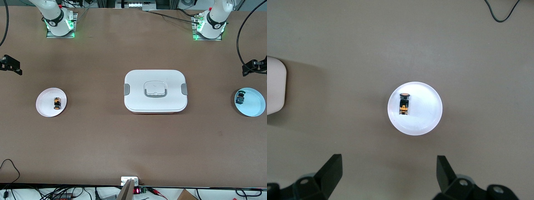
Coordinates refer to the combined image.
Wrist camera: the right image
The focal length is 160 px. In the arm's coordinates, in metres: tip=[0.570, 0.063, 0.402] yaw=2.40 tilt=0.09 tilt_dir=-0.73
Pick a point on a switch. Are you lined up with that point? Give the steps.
Switch: pixel (404, 104)
Going straight down, the gripper lands at: (407, 105)
Error right in the image ≈ -0.008 m
Error up in the image ≈ 0.003 m
Image right, in the arm's axes = (cos(yaw), sin(yaw)) = (cos(2.40), sin(2.40)) = (-0.737, 0.675)
Image up, in the arm's axes = (-sin(yaw), cos(yaw)) = (-0.675, -0.737)
Move = error right × image right + error up × image up = -0.008 × (-0.737, 0.675) + 0.003 × (-0.675, -0.737) = (0.004, -0.008) m
Goal = tip + move = (0.570, 0.063) + (0.004, -0.008) = (0.574, 0.055) m
Length of the move = √(0.004² + (-0.008)²) = 0.009 m
Lined up (within 0.02 m)? 0.009 < 0.02, so yes
